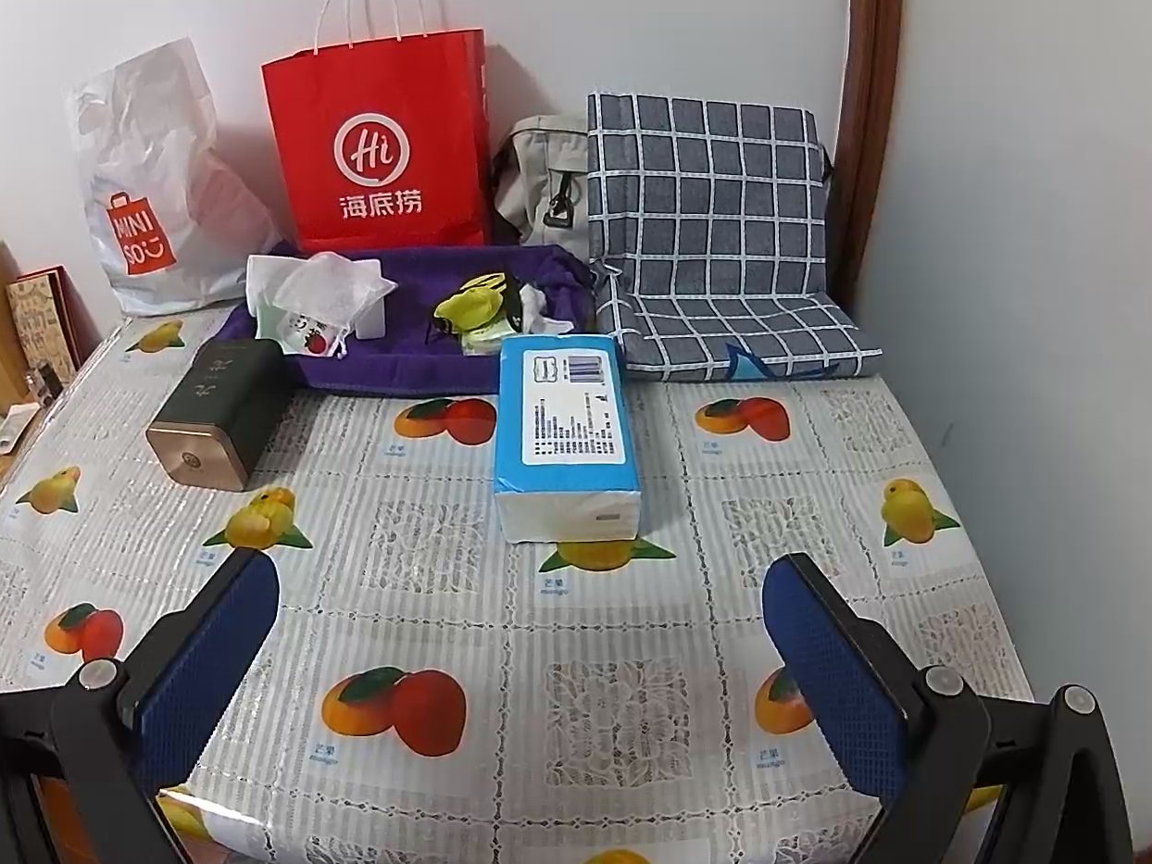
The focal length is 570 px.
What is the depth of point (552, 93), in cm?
64.2
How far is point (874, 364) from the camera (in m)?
0.479
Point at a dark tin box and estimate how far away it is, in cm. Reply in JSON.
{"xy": [219, 414], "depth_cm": 38.8}
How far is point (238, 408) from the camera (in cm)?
40.2
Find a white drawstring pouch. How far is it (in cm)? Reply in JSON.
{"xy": [326, 289], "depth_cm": 52.3}
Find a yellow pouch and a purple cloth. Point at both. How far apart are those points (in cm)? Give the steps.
Yellow pouch: pixel (476, 307), depth ≈ 50.5 cm
Purple cloth: pixel (409, 363), depth ≈ 47.2 cm
Gap in the image plane ≈ 7.4 cm
Depth gap = 50.5 − 47.2 = 3.3 cm
Straight-line distance = √(gap in the image plane² + depth gap²) = √(7.4² + 3.3²) = 8.1 cm
